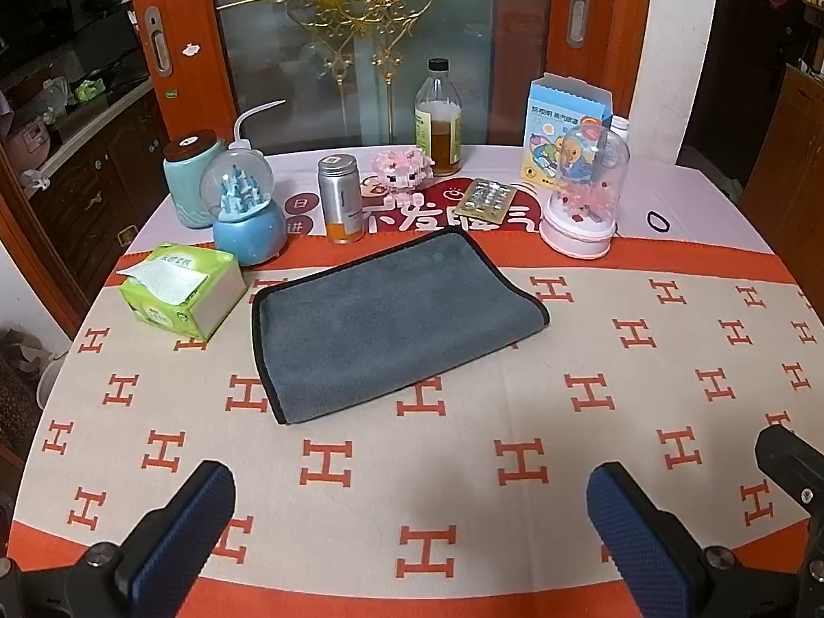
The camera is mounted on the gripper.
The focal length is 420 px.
Q1. Poking the domed toy so it drifts toward the snow globe: right or left side, as the camera sees it? Format: JSON
A1. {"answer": "right"}

Q2. If the domed toy tows the snow globe behind it, which way is the pair heading in the image, right or left? Format: JSON
A2. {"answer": "right"}

